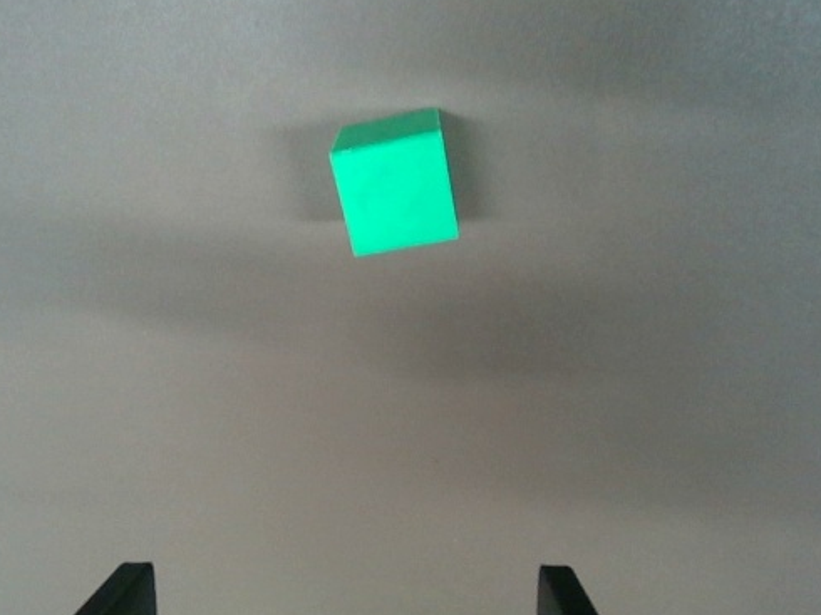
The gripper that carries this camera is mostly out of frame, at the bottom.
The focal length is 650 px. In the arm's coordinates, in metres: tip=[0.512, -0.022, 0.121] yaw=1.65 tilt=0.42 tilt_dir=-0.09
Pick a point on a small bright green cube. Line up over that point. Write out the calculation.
Small bright green cube: at (389, 161)
Going straight down, the gripper lands at: (384, 362)
Gap right in the picture ≈ 0.007 m
Gap up in the picture ≈ 0.092 m
Picture right, in the arm's axes = (cos(yaw), sin(yaw)) = (cos(1.65), sin(1.65)) = (-0.079, 0.997)
Picture up, in the arm's axes = (-sin(yaw), cos(yaw)) = (-0.997, -0.079)
Move = gap right × picture right + gap up × picture up = 0.007 × (-0.079, 0.997) + 0.092 × (-0.997, -0.079) = (-0.092, 0.000) m
Target = tip + move = (0.512, -0.022) + (-0.092, 0.000) = (0.420, -0.022) m
Distance to move = √((-0.092)² + 0.000²) = 0.092 m
Lined up to begin with (within 0.02 m)? 0.092 ≥ 0.02, so no
